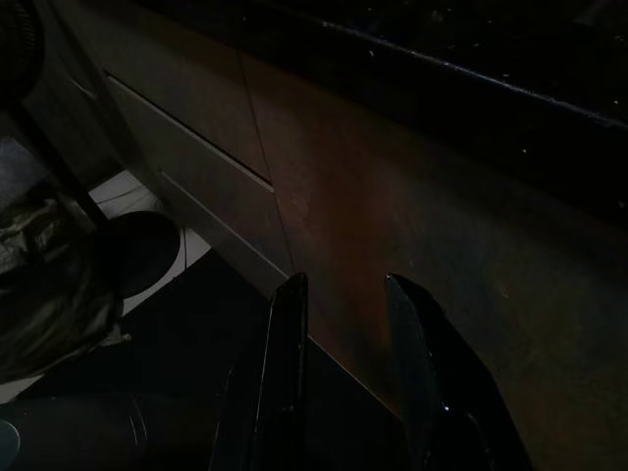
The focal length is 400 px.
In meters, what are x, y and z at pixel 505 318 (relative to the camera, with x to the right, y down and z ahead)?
(0.145, 0.068, 0.298)

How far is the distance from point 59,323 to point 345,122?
0.953 meters

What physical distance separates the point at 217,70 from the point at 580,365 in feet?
1.356

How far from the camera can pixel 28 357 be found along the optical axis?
3.065 feet

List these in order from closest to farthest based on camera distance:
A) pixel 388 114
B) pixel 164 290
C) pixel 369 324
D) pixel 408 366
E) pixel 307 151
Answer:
1. pixel 408 366
2. pixel 388 114
3. pixel 307 151
4. pixel 369 324
5. pixel 164 290

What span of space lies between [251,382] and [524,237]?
8.68 inches

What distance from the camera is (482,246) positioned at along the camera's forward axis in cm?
27.3

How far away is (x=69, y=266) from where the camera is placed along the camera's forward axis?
96.0 cm

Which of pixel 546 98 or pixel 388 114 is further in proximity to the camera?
pixel 388 114

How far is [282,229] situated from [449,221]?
0.992 feet

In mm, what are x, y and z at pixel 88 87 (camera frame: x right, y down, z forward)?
(-552, -346, 955)

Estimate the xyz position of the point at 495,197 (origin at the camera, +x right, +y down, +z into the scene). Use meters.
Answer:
(0.109, -0.019, 0.237)

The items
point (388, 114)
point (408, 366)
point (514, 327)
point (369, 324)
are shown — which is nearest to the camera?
point (408, 366)

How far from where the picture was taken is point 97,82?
864 mm

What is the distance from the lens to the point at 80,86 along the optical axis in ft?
3.140

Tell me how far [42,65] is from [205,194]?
416 mm

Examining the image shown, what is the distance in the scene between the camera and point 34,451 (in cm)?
33.5

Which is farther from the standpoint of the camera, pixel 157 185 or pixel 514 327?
pixel 157 185

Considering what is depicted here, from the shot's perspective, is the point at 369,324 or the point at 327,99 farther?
the point at 369,324

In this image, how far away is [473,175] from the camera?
0.787ft

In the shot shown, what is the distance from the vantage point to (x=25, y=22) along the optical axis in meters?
0.721

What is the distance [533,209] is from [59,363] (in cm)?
112.8

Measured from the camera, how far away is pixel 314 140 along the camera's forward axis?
35.8 centimetres
